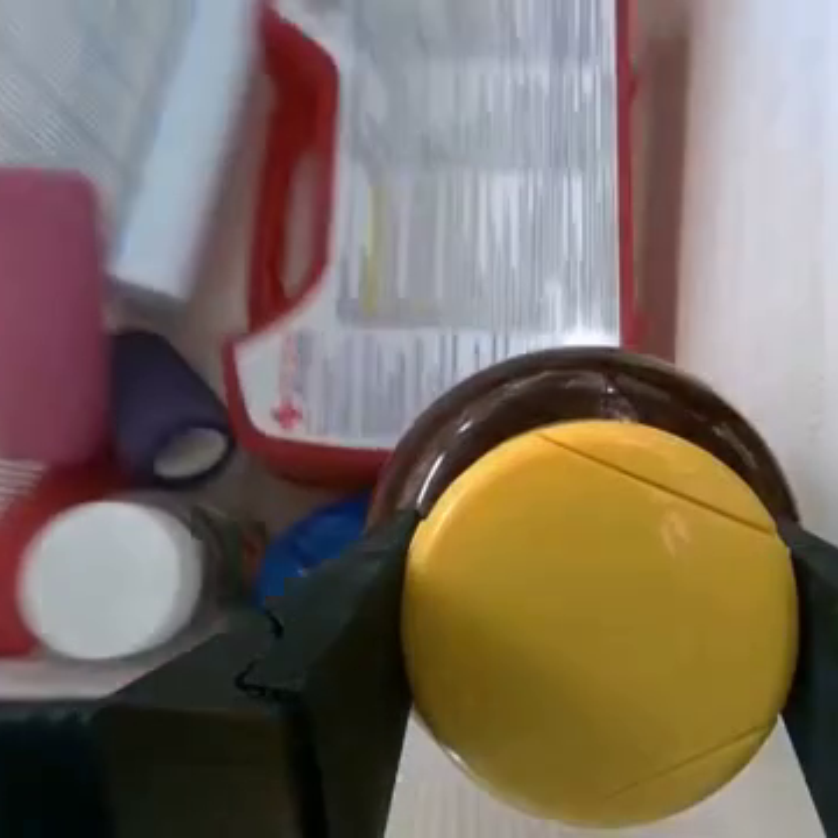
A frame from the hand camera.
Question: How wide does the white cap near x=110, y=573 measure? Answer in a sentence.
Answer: My estimate is 2.3 inches.

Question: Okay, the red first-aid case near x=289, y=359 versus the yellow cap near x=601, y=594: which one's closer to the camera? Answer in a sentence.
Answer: The yellow cap is in front.

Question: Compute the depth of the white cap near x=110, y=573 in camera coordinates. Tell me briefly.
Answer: Close to 10.0 inches.

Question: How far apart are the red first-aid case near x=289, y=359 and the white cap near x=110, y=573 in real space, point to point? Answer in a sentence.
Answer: It's about 4.0 inches.

